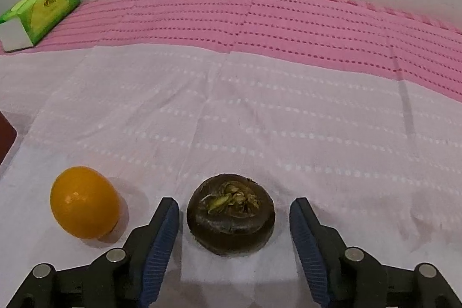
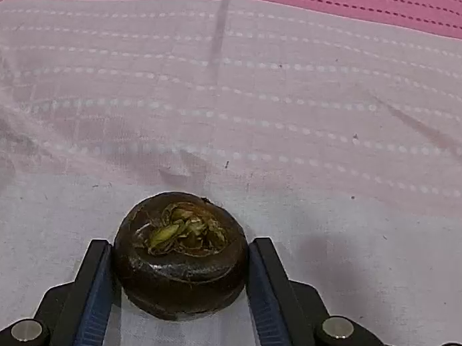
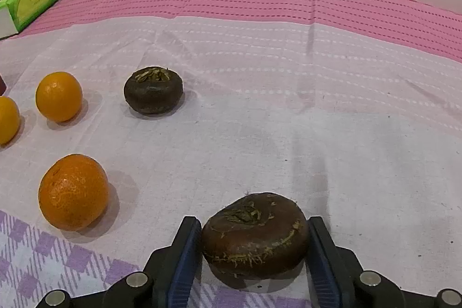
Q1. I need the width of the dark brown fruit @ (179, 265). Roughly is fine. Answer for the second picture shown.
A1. 4 centimetres.

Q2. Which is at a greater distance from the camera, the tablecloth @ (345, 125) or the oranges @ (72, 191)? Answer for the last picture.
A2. The tablecloth.

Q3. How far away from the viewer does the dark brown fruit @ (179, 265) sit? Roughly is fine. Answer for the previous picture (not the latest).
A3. 10 centimetres.

